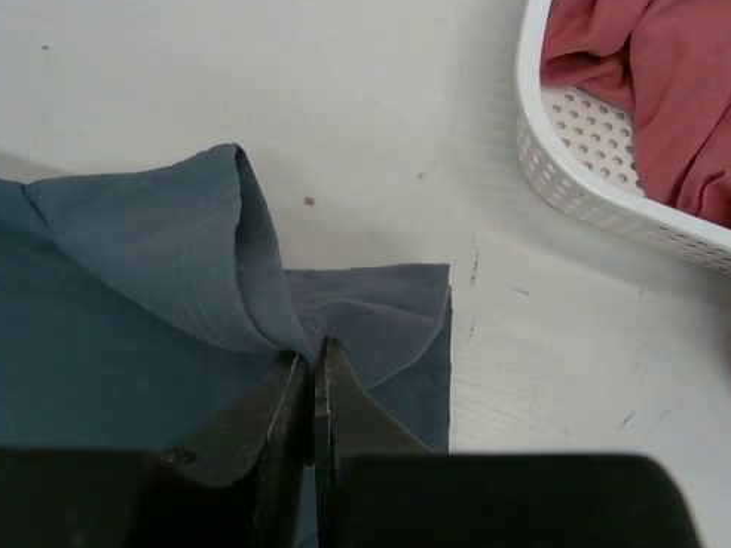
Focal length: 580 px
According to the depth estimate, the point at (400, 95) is 39 centimetres from the camera.
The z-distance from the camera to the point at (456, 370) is 35 centimetres.
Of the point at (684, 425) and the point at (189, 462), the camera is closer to the point at (189, 462).
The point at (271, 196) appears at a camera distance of 37 centimetres.
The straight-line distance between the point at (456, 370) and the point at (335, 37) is 24 centimetres.
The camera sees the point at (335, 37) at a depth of 40 centimetres.
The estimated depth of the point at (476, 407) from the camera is 35 centimetres.
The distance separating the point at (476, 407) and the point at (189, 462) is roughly 30 centimetres.
